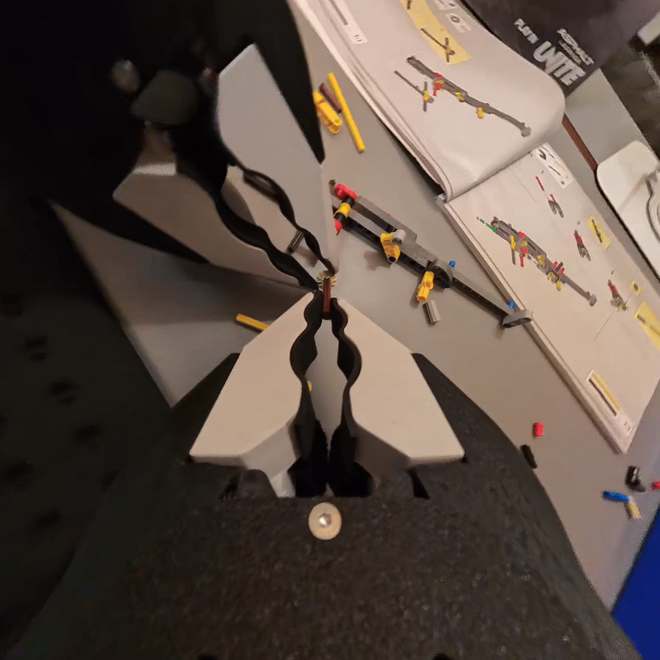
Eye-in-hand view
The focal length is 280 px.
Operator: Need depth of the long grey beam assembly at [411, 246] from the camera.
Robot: The camera is 8.2 in from the long grey beam assembly at [411, 246].
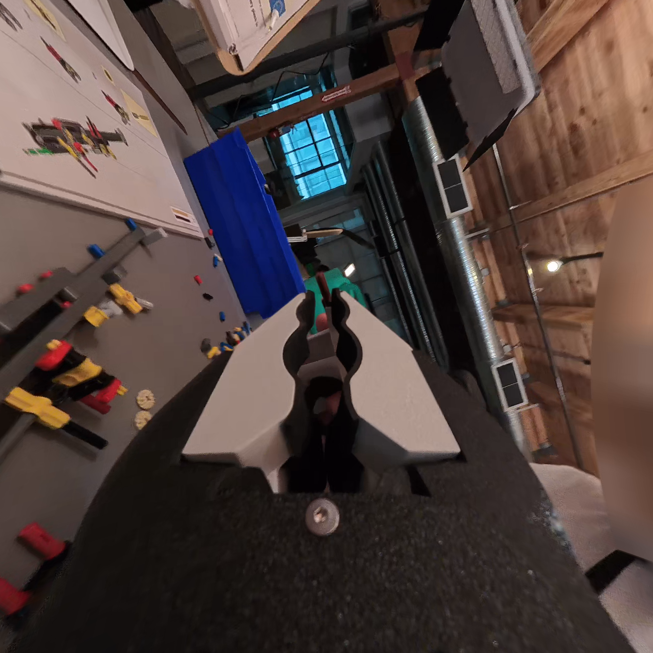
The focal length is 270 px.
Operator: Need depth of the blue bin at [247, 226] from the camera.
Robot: The camera is 17.5 in from the blue bin at [247, 226].
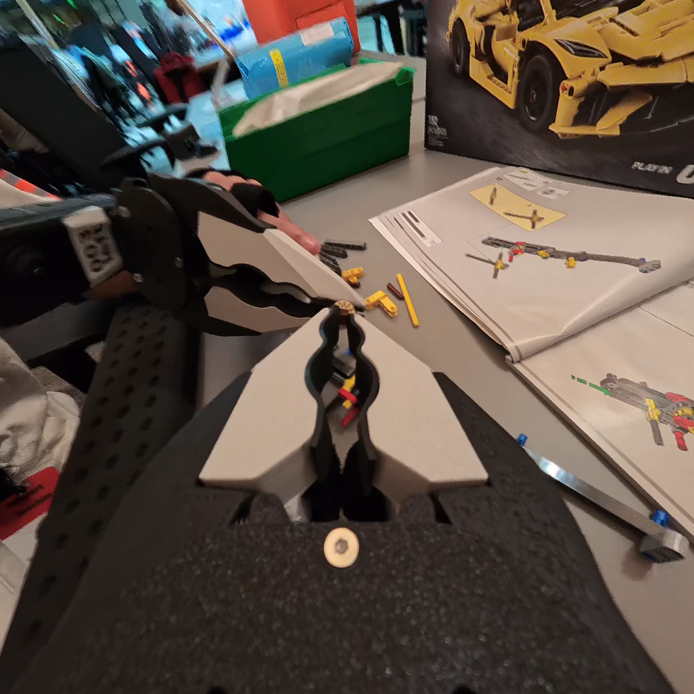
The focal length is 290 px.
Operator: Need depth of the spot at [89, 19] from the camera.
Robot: The camera is 157.5 in from the spot at [89, 19].
